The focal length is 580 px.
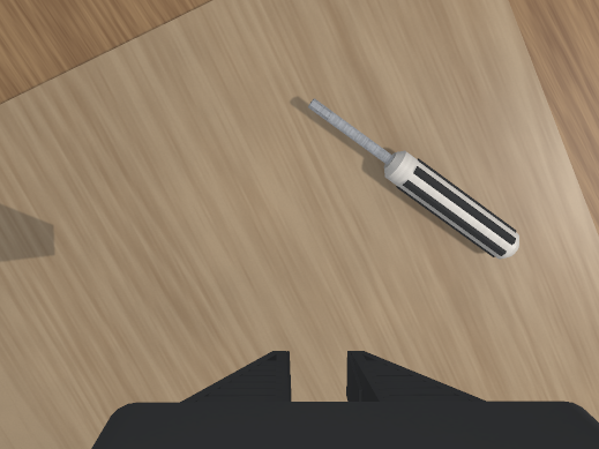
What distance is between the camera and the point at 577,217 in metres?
0.281

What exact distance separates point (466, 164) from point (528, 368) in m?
0.108

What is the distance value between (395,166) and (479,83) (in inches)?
2.24

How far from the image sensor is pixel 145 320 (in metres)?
0.273

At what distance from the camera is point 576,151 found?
277 mm

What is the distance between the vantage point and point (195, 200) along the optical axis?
26.5 cm

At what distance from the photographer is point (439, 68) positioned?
26.3 cm

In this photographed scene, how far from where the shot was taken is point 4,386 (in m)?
0.274

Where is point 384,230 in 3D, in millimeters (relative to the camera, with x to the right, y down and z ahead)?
(40, 3, 274)

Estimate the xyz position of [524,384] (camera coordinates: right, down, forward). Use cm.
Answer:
(11.3, 8.0, 29.5)

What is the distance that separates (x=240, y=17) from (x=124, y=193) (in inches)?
3.69

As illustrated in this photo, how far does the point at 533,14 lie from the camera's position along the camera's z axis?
0.864ft

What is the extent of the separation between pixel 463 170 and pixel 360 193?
4.9 cm

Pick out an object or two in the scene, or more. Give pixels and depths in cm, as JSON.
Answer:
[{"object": "screwdriver", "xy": [435, 193], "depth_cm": 25.7}]

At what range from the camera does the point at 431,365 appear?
11.37 inches
